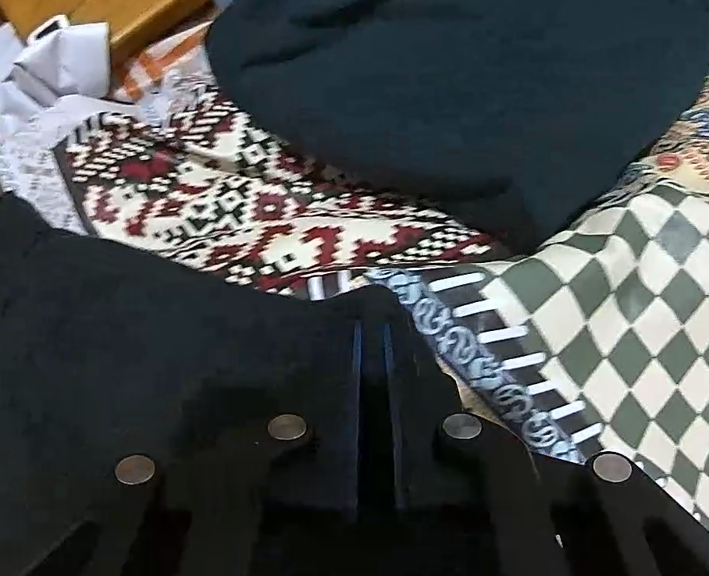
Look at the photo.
[request] does the surface at (461, 158) sit closer to the lens than the surface at (498, 419) does
[reply] No.
[request] I want to know how far the surface at (321, 150) is from the camera. Answer in centimeters. Roughly is fine. Number only.
[reply] 23
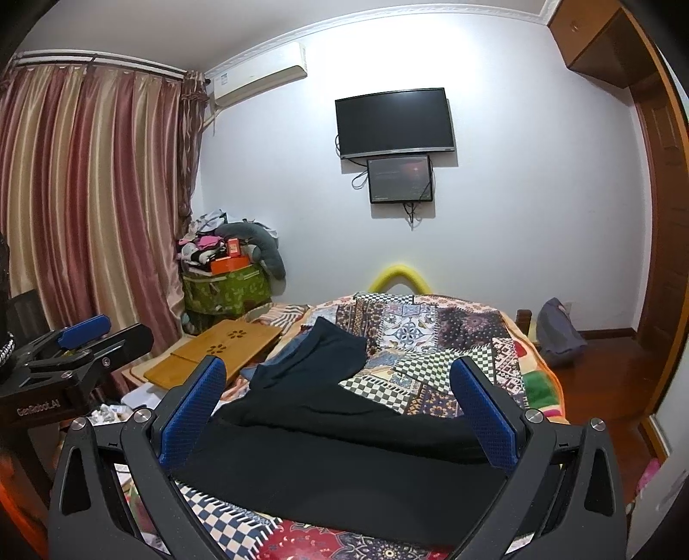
[request] does the surface at (117, 243) sit closer to the lens than the surface at (333, 462) does
[reply] No.
[request] I want to know how far the surface at (462, 297) is from the camera. Answer in centimeters. Roughly is fine. Number only.
[reply] 163
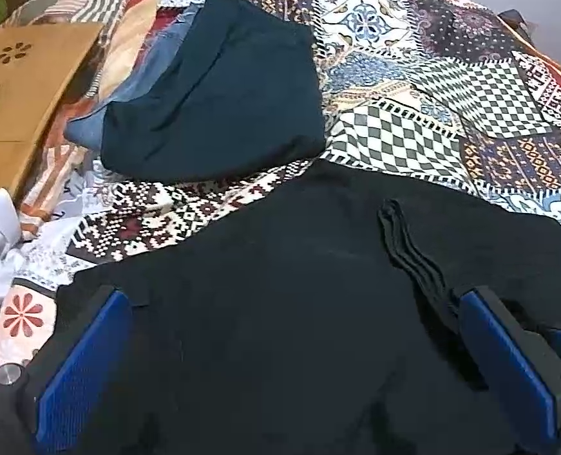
[request] does the surface at (203, 347) sit closer to the lens than the surface at (380, 392) does
[reply] No.
[request] I want to know how far the surface at (364, 98) is from the camera. Answer in centimeters. Roughly is fine. Number only.
[reply] 44
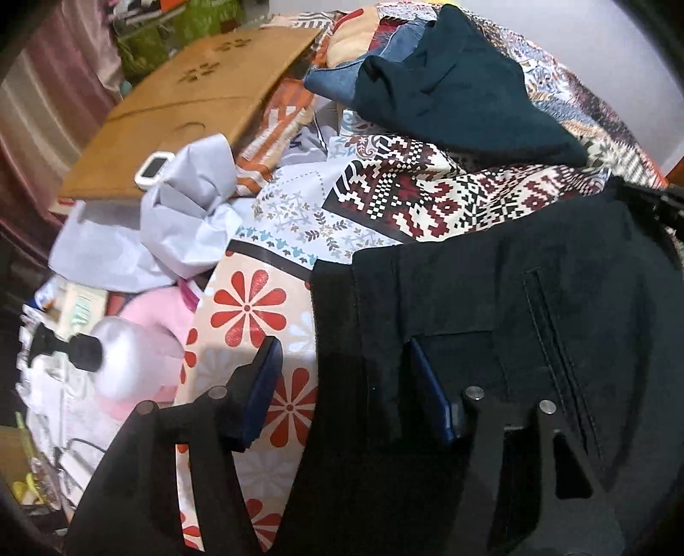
[request] does the surface at (297, 443) sit closer to the lens than the surface at (366, 149) does
[reply] Yes.
[request] I want to know how far the surface at (171, 417) is from the camera. Answer in centimeters. Roughly is fine. Number only.
[reply] 6
